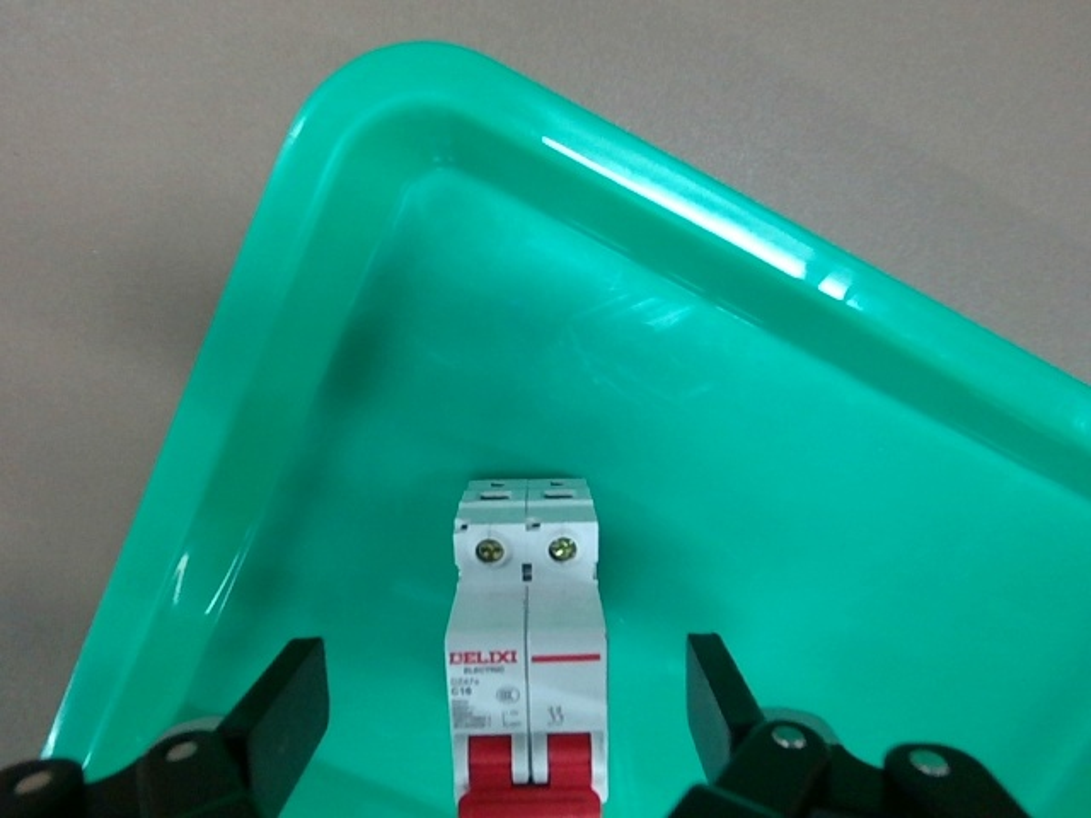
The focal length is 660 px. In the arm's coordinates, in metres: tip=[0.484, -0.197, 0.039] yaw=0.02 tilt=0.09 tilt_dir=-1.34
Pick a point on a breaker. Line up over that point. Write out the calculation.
Breaker: at (529, 656)
Where the gripper would land: (506, 651)
Error right in the picture ≈ 0.005 m
Error up in the picture ≈ 0.010 m
Picture right, in the arm's axes = (cos(yaw), sin(yaw)) = (cos(0.02), sin(0.02)) = (1.000, 0.020)
Picture up, in the arm's axes = (-sin(yaw), cos(yaw)) = (-0.020, 1.000)
Move = error right × picture right + error up × picture up = 0.005 × (1.000, 0.020) + 0.010 × (-0.020, 1.000) = (0.005, 0.010) m
New position = tip + move = (0.484, -0.197) + (0.005, 0.010) = (0.489, -0.187) m
Distance to move = √(0.005² + 0.010²) = 0.011 m
Lined up before the move (within 0.02 m)? 0.011 < 0.02, so yes
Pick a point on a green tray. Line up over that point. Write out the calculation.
Green tray: at (256, 341)
Where the gripper would land: (506, 651)
Error right in the picture ≈ -0.060 m
Error up in the picture ≈ 0.076 m
Picture right, in the arm's axes = (cos(yaw), sin(yaw)) = (cos(0.02), sin(0.02)) = (1.000, 0.020)
Picture up, in the arm's axes = (-sin(yaw), cos(yaw)) = (-0.020, 1.000)
Move = error right × picture right + error up × picture up = -0.060 × (1.000, 0.020) + 0.076 × (-0.020, 1.000) = (-0.062, 0.075) m
New position = tip + move = (0.484, -0.197) + (-0.062, 0.075) = (0.422, -0.122) m
Distance to move = √((-0.062)² + 0.075²) = 0.097 m
Lined up before the move (within 0.02 m)? 0.097 ≥ 0.02, so no
